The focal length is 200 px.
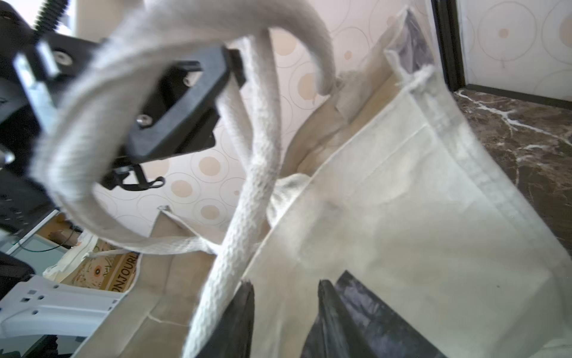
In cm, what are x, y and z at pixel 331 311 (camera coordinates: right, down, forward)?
(1.6, 4.5, 7.2)

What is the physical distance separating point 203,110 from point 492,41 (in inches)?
23.74

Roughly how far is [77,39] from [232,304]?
0.153 metres

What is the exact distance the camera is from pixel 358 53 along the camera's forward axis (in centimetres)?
48.0

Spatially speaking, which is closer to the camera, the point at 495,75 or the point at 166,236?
the point at 166,236

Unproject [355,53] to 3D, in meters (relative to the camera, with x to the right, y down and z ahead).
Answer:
(0.168, -0.279, 0.479)

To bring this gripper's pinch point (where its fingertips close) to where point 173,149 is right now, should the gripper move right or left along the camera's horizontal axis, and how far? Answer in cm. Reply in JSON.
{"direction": "left", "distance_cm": 7.3}

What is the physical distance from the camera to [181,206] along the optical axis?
0.615 metres

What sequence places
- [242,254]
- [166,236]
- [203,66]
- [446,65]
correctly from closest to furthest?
[242,254] → [203,66] → [166,236] → [446,65]

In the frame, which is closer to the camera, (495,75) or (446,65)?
(495,75)

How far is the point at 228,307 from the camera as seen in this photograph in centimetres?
7.6

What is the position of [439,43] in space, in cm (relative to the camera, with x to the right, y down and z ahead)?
(37.5, -30.5, 48.5)

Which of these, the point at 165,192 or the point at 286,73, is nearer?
the point at 286,73

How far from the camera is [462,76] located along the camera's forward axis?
1.660 ft

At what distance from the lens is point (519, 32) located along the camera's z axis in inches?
14.33

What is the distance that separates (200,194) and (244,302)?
57.9 cm

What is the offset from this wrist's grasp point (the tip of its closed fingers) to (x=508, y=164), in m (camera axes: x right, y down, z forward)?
(0.363, -0.071, 0.229)

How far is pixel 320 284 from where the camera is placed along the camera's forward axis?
88mm

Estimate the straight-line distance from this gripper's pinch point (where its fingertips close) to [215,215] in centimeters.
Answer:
60.4

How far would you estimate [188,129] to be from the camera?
12.2cm

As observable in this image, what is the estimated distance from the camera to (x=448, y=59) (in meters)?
0.492

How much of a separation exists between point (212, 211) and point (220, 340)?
0.621m

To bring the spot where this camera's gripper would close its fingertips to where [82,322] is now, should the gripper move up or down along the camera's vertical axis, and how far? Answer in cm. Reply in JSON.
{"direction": "down", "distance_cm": 14.7}

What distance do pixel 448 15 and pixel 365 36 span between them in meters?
0.183

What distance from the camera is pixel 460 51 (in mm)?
478

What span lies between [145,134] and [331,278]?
0.139 metres

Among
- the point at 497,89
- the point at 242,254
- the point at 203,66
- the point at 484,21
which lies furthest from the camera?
the point at 497,89
